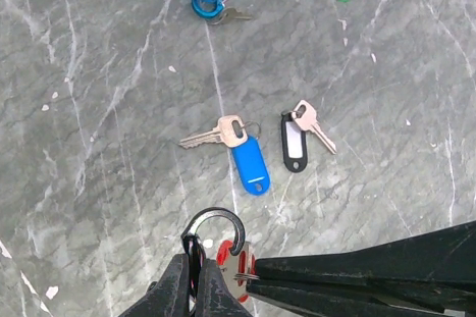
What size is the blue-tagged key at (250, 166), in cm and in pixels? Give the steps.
Physical size ~ 4.1 cm
Endpoints: (243, 143), (260, 194)
Size in pixels = sqrt((260 - 243)**2 + (194 - 143)**2) = 54 px
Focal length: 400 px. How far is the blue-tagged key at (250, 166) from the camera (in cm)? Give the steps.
Depth = focal length * physical size / size in pixels = 400 * 4.1 / 54 = 30.4 cm
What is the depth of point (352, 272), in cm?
11.7
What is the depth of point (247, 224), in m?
0.308
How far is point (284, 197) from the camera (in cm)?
32.1
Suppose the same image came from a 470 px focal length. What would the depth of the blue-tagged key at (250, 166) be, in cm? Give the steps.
Depth = focal length * physical size / size in pixels = 470 * 4.1 / 54 = 35.7 cm
